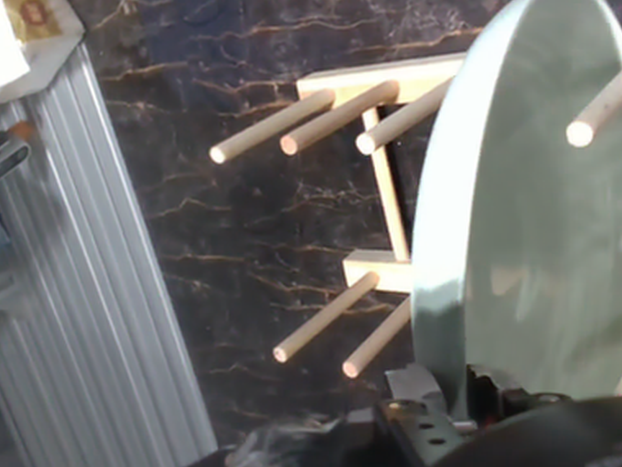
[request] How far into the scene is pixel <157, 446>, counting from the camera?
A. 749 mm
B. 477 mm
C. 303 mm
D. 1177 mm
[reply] A
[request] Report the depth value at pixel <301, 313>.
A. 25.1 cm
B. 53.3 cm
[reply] B
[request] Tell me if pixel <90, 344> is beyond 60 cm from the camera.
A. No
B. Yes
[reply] B
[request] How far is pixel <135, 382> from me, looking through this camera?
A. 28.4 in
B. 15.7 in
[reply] A
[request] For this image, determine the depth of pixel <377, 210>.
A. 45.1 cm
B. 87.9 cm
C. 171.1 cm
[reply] A
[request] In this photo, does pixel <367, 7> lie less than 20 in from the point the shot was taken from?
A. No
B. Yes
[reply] B
